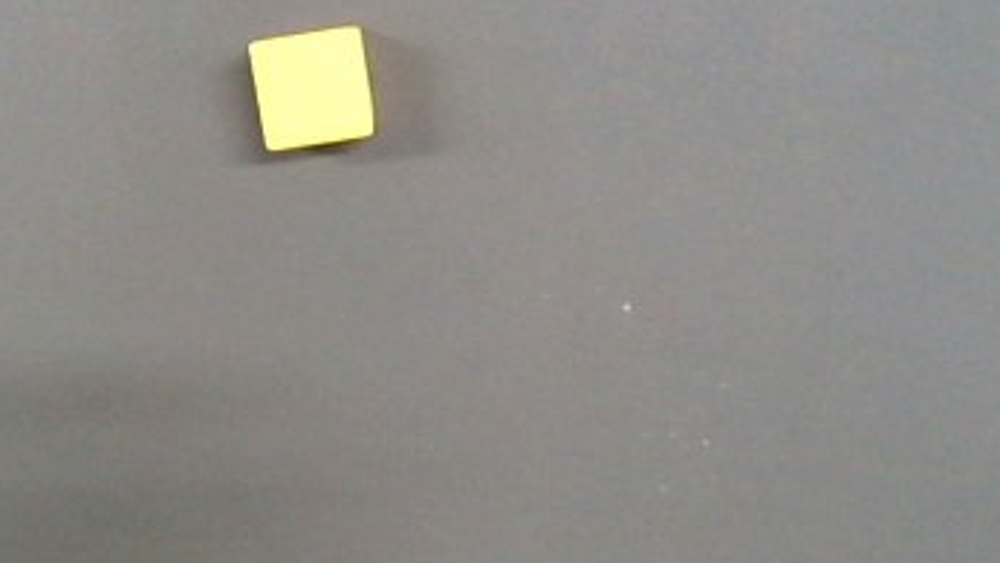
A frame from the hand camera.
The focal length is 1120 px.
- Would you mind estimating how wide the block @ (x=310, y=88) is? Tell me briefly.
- Measured across, the block @ (x=310, y=88) comes to 2.0 inches.
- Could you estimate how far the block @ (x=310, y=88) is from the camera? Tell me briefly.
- From the lens, the block @ (x=310, y=88) is about 20.0 inches away.
